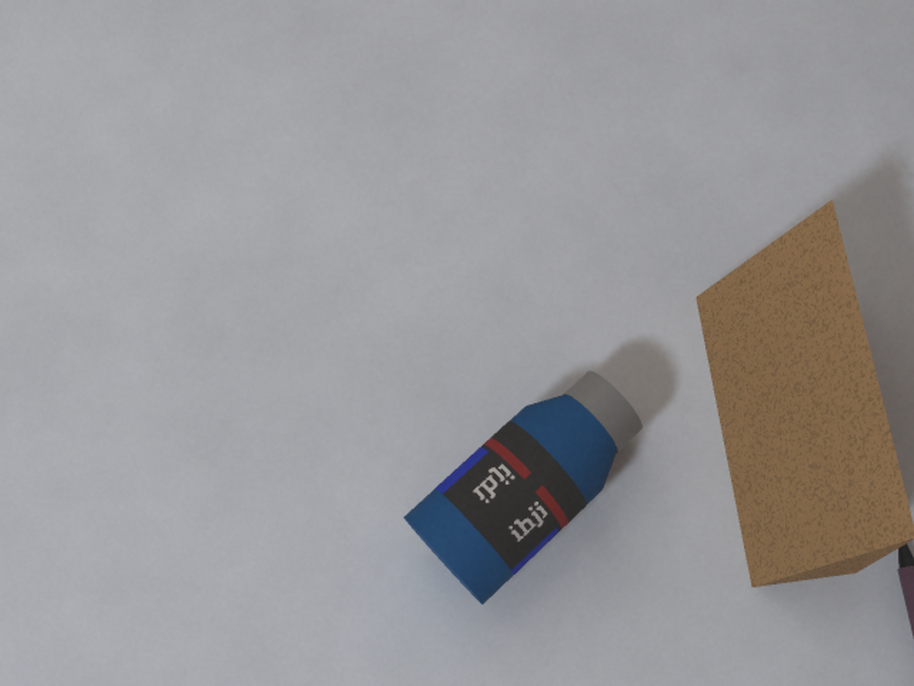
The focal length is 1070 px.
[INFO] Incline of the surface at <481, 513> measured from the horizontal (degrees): 4
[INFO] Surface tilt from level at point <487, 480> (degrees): 17
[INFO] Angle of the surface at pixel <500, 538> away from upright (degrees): 57
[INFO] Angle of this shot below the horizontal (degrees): 69
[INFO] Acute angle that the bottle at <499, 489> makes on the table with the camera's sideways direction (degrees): 42
